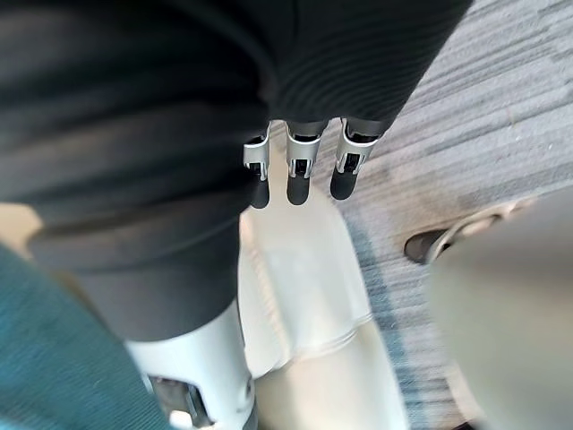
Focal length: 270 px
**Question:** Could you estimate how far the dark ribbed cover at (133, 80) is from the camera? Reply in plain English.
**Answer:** 0.039 m from the camera.

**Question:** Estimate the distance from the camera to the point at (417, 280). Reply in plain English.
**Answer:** About 0.520 m.

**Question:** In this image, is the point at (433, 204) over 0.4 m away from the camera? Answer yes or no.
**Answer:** Yes

